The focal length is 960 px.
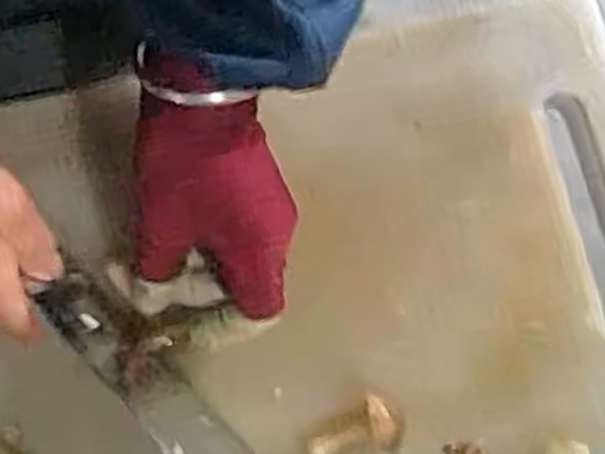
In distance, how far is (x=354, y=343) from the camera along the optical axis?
49.6 cm

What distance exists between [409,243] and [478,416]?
0.307 ft

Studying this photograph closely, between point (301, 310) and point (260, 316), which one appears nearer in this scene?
point (260, 316)

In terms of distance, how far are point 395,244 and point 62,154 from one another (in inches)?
7.03

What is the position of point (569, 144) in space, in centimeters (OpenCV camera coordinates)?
(14.0, -4.4, 53.1)

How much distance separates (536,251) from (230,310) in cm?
16.4

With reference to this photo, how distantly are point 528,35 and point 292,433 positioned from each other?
0.250 m

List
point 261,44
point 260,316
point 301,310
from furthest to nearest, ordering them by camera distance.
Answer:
point 301,310 > point 260,316 > point 261,44

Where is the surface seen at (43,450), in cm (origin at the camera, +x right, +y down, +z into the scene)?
(-12.7, 11.0, 46.0)

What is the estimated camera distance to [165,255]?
440mm

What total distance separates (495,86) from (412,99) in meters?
0.045

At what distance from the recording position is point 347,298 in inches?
19.75

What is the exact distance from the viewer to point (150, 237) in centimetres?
43.4

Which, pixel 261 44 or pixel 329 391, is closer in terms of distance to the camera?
pixel 261 44

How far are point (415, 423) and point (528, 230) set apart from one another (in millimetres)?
116

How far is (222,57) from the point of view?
1.275 feet

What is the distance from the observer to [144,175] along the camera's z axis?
0.428m

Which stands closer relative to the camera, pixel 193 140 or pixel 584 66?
pixel 193 140

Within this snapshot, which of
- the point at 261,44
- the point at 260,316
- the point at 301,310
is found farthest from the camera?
the point at 301,310

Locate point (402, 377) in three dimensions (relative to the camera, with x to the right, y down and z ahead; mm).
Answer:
(50, 76, 494)

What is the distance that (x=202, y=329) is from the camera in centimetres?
47.7

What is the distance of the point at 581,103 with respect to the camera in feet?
1.751

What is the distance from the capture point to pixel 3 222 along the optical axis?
14.75 inches
